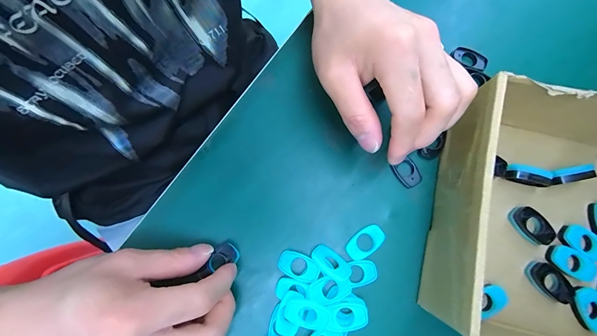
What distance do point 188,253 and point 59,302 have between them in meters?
0.073

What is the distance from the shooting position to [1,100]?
20.0 cm

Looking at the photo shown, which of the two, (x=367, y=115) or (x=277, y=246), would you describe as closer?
(x=367, y=115)

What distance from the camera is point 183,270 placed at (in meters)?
0.201

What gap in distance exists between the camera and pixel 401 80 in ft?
0.541

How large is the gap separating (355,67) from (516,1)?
3.351 feet

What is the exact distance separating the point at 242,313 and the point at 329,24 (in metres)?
0.218

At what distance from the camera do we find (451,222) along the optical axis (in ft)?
0.674

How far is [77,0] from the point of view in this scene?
0.194 metres

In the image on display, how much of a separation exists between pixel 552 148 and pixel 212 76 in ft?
1.099

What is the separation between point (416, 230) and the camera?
242 mm

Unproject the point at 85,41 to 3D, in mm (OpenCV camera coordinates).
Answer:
(-156, -93, 215)

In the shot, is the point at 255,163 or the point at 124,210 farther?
the point at 124,210

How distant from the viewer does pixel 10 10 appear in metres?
0.172

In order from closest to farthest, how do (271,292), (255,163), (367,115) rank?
(367,115) → (271,292) → (255,163)

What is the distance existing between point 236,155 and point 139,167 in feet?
0.507

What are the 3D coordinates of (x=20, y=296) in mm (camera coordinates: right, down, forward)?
(-158, 73, 166)

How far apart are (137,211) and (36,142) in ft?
0.409

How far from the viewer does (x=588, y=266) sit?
0.228 m

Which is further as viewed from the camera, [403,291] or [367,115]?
[403,291]

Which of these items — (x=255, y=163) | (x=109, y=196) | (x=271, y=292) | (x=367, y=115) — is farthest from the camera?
(x=109, y=196)

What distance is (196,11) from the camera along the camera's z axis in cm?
27.6

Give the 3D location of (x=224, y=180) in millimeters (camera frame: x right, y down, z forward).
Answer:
(-63, 11, 250)
